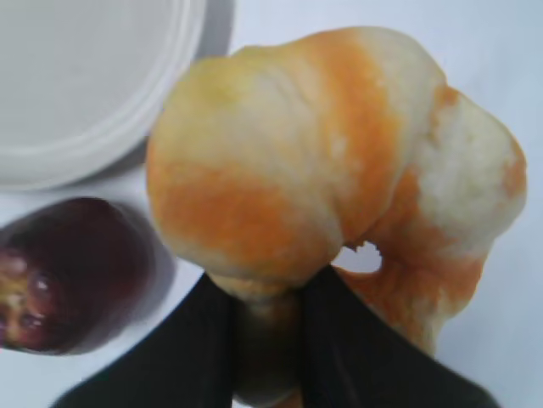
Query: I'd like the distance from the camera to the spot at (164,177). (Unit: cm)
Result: 7.6 cm
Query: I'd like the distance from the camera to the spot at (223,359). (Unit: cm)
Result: 7.4 cm
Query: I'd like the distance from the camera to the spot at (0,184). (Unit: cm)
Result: 23.6 cm
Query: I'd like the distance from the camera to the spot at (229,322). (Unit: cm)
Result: 8.6 cm
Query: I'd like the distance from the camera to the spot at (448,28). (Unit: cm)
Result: 21.6 cm
